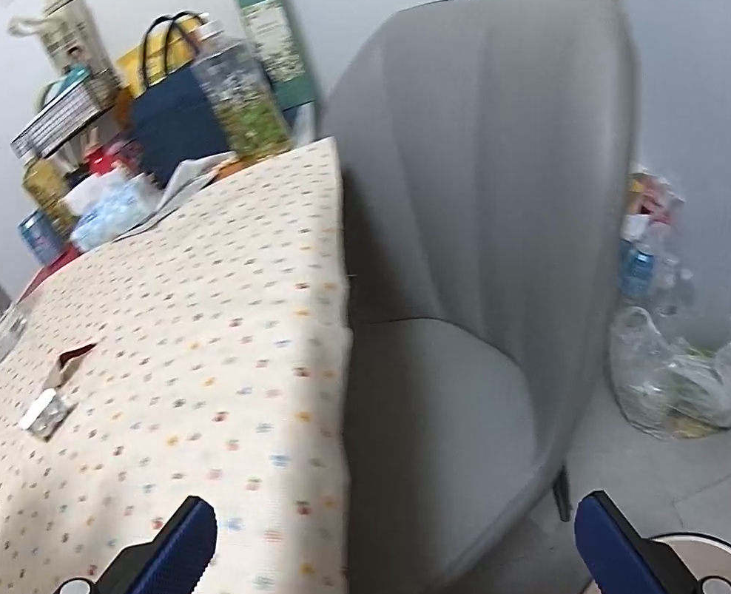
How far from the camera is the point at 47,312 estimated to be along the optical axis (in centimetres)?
54.0

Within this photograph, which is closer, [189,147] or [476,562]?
[476,562]

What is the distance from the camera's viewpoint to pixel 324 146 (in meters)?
0.559

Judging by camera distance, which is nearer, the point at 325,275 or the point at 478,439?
the point at 325,275

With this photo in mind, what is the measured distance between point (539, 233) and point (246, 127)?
418 mm

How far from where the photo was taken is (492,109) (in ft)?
1.522

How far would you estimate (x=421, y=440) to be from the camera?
0.535 m

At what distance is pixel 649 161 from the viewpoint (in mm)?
931

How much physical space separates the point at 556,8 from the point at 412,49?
0.731 feet

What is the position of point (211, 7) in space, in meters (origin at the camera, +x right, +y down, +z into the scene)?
(-0.344, -0.657, 0.821)

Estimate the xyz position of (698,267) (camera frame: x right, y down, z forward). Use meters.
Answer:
(0.774, -0.101, 0.860)

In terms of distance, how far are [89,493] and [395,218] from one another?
51.6cm

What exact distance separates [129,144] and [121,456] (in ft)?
2.896

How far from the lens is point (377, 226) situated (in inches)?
25.80

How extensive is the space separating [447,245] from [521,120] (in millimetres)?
227

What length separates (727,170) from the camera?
2.153 feet

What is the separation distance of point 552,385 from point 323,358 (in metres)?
0.268

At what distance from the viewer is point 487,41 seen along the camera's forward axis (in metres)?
0.451

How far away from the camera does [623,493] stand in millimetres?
759

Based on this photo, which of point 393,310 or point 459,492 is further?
point 393,310

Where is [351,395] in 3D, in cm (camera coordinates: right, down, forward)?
(-2.1, 13.8, 63.1)

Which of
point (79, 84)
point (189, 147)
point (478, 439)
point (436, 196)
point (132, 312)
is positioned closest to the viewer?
point (132, 312)

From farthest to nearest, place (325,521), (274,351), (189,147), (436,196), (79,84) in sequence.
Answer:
(79,84)
(189,147)
(436,196)
(274,351)
(325,521)
